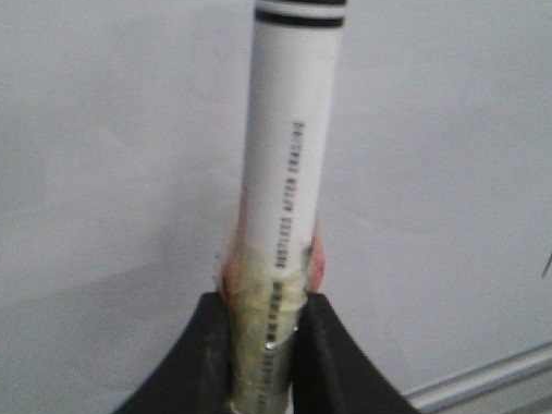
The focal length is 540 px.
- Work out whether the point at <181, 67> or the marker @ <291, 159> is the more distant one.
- The point at <181, 67>
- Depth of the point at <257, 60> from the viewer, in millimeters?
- Roughly 77 millimeters
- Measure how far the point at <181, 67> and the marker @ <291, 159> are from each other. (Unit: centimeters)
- Roughly 5.3 centimeters
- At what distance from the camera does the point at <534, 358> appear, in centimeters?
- Roughly 29.4 centimeters
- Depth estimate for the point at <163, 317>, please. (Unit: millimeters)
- Roughly 174 millimeters
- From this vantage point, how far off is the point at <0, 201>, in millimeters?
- Roughly 127 millimeters
